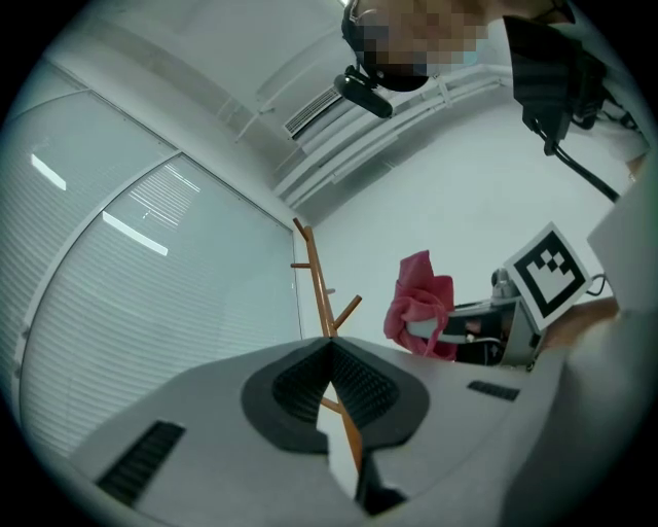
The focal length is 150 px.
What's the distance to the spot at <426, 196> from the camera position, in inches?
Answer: About 40.9 inches from the camera.
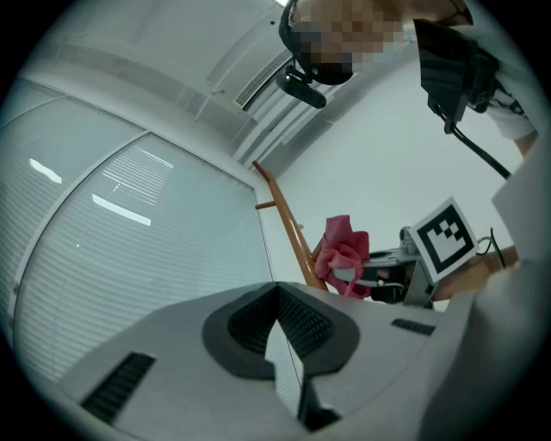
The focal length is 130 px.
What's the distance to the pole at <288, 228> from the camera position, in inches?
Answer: About 11.8 inches from the camera.
